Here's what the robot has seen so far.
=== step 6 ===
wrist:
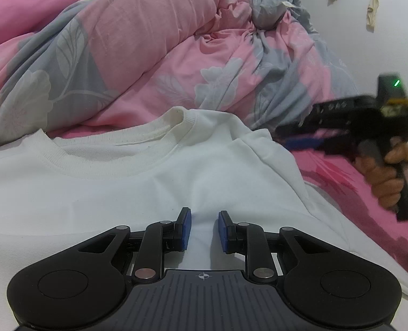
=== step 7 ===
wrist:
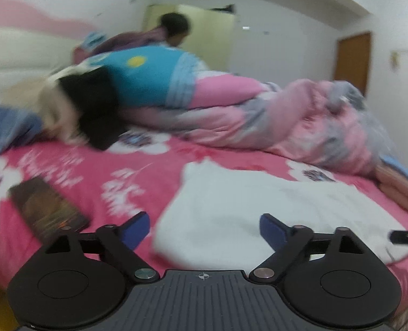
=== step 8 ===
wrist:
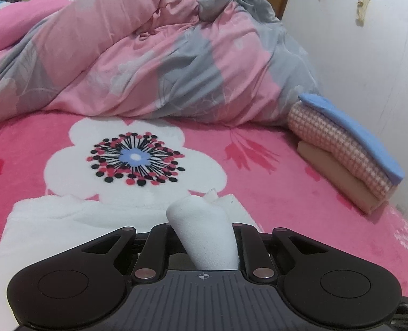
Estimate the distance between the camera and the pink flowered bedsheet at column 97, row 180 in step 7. About 30.4 cm.
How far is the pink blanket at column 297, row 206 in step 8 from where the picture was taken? That's 26.4 cm.
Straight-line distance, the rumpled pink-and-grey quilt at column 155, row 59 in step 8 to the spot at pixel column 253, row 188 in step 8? Around 26.5 cm, point to point.
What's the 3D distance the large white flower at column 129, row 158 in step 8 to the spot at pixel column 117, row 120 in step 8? Close to 10.9 cm.
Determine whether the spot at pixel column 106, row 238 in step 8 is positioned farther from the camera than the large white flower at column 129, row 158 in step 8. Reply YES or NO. NO
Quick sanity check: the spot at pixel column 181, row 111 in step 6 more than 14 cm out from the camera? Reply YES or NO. YES
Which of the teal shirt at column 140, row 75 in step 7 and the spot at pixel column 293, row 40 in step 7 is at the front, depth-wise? The teal shirt at column 140, row 75 in step 7, I think.
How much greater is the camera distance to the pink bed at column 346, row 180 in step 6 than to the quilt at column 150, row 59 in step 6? It's 7.1 cm deeper.
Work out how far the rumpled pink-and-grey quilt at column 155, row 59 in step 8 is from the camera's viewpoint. The rumpled pink-and-grey quilt at column 155, row 59 in step 8 sits about 30.3 cm away.
